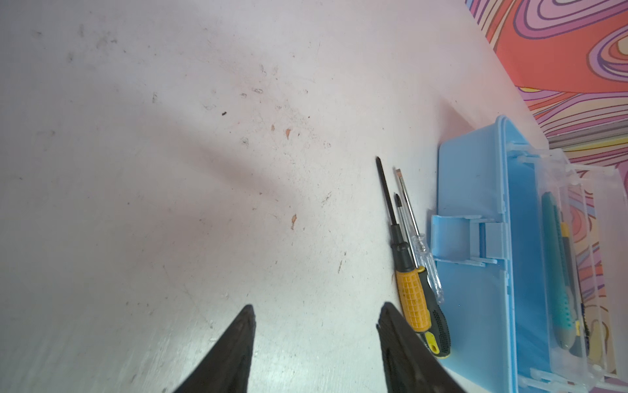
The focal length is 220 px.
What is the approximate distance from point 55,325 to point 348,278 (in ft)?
0.563

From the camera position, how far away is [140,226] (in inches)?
4.59

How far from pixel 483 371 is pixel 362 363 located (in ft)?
0.375

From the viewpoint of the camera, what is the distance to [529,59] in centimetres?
51.2

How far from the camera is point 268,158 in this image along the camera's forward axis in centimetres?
16.0

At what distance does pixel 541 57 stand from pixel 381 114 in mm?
561

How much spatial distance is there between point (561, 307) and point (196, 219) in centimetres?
36.9

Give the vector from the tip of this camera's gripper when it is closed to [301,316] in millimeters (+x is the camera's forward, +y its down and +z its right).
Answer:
(67, 34, -10)

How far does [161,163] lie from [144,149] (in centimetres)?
1.1

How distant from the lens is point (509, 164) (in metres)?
0.301

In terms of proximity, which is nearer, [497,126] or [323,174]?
[323,174]

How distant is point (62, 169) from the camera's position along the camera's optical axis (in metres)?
0.103

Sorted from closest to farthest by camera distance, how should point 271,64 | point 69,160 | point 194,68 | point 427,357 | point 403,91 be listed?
point 427,357 → point 69,160 → point 194,68 → point 271,64 → point 403,91

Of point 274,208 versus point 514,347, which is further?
point 514,347

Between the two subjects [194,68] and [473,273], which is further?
[473,273]

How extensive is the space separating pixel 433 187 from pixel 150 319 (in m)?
0.296

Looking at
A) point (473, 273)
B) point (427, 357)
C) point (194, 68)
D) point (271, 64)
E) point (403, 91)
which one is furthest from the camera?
point (403, 91)

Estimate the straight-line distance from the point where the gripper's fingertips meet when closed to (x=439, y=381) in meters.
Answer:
0.049

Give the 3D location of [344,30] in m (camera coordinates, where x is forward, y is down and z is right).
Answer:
(0.220, -0.152, 0.028)

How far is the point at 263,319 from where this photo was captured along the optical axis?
0.480 ft

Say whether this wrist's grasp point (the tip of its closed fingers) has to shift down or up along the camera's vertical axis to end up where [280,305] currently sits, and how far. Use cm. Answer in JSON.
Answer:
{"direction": "down", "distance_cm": 2.3}

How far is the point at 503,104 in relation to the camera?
47.3cm

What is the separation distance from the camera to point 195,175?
13.3 centimetres

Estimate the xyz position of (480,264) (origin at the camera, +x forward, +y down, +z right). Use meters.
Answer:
(0.214, 0.066, 0.161)

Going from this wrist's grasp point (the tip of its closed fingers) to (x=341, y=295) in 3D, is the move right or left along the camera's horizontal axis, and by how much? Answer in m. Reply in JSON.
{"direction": "right", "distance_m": 0.022}

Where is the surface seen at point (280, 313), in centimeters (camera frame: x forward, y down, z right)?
(15.3, 7.9, -2.5)

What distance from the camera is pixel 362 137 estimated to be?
218 mm
